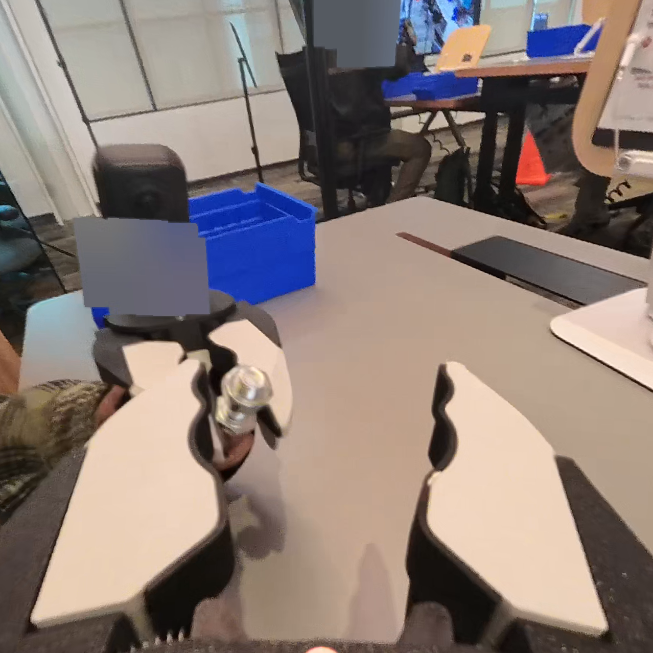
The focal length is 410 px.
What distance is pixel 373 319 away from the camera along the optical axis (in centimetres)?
50.2

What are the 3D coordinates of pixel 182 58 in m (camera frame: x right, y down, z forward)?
(-1.447, -2.613, 4.655)

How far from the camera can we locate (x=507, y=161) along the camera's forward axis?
2491 mm

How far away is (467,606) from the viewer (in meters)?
0.060

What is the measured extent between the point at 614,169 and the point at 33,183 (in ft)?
16.084

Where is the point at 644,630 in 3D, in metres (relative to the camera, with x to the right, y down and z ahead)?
(0.045, 0.043, 0.052)

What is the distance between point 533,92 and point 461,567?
2.257 meters

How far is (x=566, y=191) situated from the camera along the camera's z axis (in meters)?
3.431

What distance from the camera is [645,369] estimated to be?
0.365 metres

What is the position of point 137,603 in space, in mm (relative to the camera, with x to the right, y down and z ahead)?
(-28, 41, 54)

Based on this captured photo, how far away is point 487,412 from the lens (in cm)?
10.0

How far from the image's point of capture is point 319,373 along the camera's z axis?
418 mm

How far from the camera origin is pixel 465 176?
2758 mm

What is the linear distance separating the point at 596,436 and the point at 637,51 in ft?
1.003

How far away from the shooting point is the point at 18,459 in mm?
287
